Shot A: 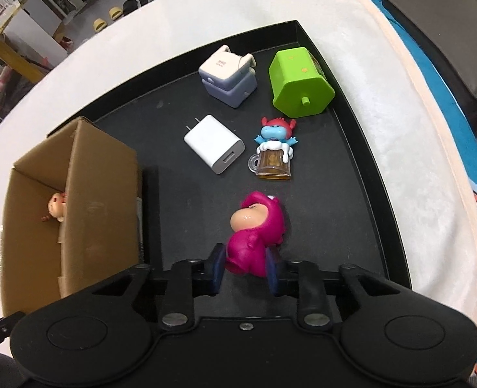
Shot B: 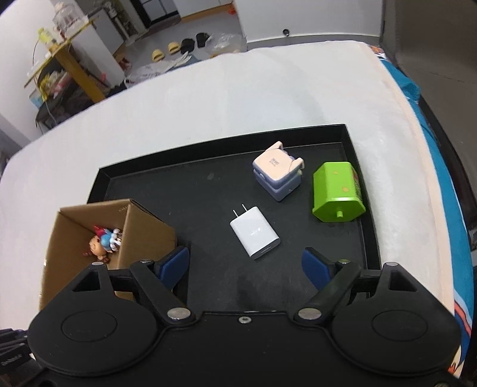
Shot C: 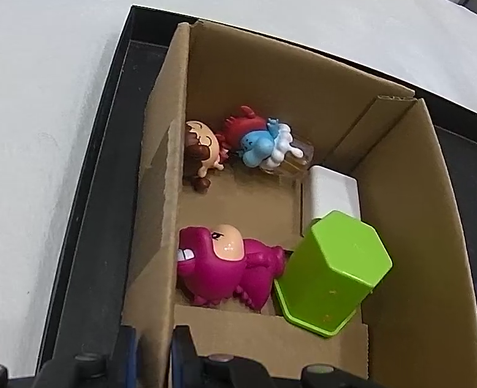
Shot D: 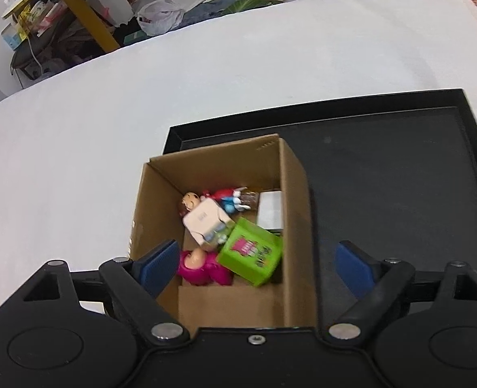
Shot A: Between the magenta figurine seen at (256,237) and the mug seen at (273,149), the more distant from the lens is the mug.
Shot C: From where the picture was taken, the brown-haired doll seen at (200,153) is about 9.9 inches away.
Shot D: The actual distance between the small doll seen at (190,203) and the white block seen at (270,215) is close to 3.7 inches.
